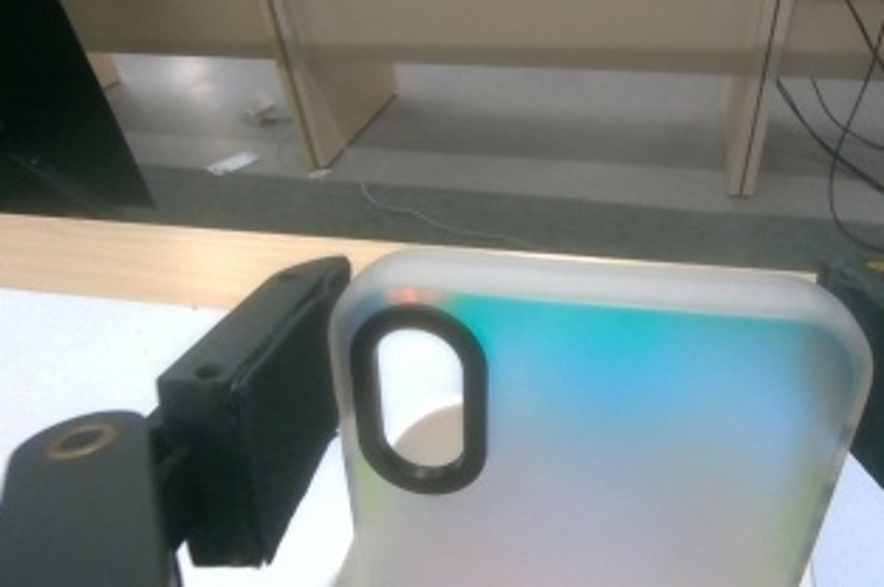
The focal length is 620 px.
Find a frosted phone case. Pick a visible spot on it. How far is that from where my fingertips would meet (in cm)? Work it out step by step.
Where the fingertips would meet: at (574, 285), depth ≈ 11.2 cm
Frosted phone case: at (667, 382), depth ≈ 8.0 cm
Forward = object depth - fingertip depth = 8.0 - 11.2 = -3.2 cm
Right of the fingertips ≈ 1.0 cm
Down from the fingertips ≈ 1.1 cm
Distance = sqrt(forward^2 + right^2 + down^2) = sqrt((-3.2)^2 + 1.0^2 + 1.1^2) = 3.5 cm
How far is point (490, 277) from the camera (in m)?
0.08
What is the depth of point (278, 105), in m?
2.18
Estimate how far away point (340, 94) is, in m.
1.81
